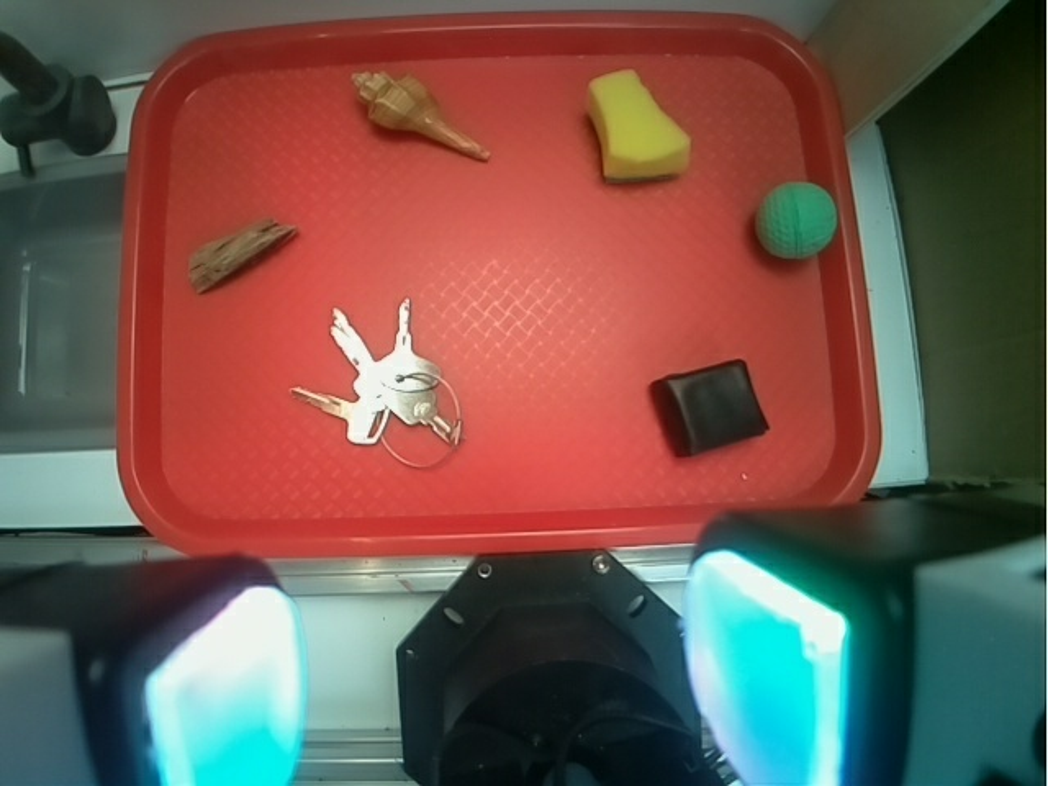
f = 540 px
How wide must the gripper open to fit around the black block (cm)?
4.8 cm
The shell — depth (cm)?
28.9 cm
Before I do anything, I need to know how wide the green sponge is. In cm, please.
3.8 cm
Hey, how wide's the teal ball (cm)?
4.1 cm
Estimate the actual length of the green sponge. In cm, please.
5.9 cm
